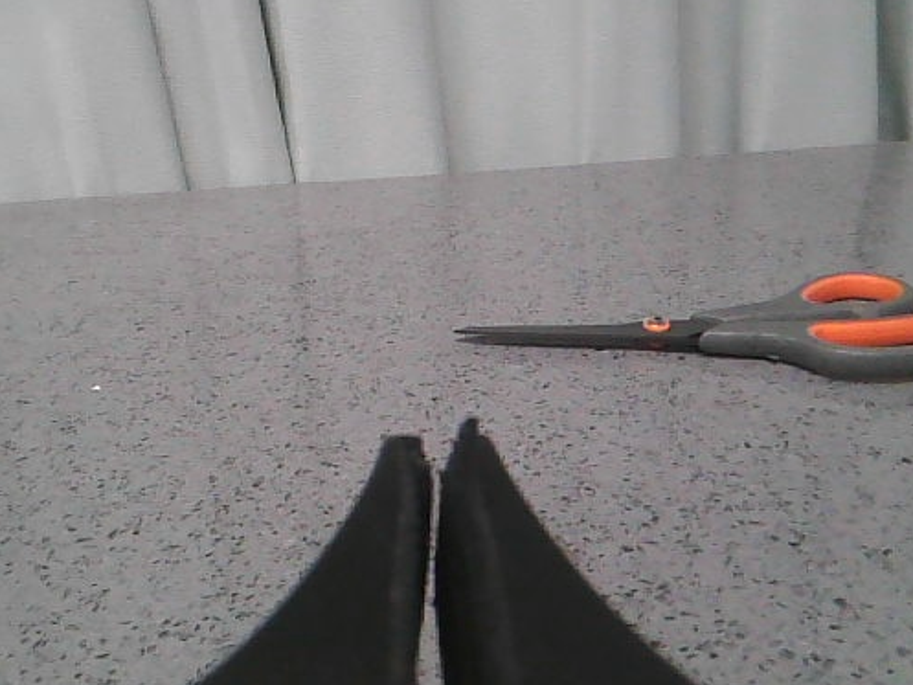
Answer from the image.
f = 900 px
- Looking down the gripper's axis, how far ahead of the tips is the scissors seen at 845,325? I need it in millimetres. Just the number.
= 212
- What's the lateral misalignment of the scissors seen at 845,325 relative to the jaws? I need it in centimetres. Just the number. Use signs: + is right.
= 15.8
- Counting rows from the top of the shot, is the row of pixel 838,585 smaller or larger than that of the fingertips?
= larger
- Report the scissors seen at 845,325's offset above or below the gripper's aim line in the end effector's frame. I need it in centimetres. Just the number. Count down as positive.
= 7.8
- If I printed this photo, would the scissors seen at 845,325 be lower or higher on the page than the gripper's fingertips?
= higher
